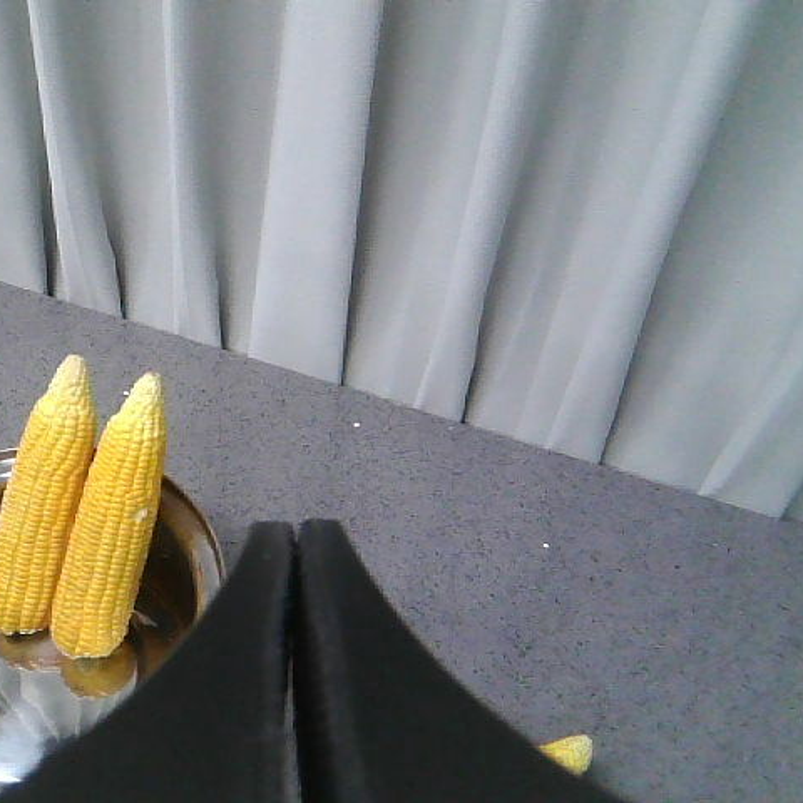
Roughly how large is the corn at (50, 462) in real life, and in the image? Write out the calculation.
Actual span ≈ 17.4 cm
Opposite edges: (6, 632), (78, 357)
Span in the image = √((78 − 6)² + (632 − 357)²) = 284 px
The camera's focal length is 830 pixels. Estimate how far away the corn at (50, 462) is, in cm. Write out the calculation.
Depth = focal length × actual span ÷ span in the image = 830 × 17.4 ÷ 284 = 50.9 cm
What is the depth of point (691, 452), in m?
0.728
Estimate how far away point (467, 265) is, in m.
0.679
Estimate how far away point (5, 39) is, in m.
0.750
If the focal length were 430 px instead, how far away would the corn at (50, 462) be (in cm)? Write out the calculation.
Depth = focal length × actual span ÷ span in the image = 430 × 17.4 ÷ 284 = 26.3 cm
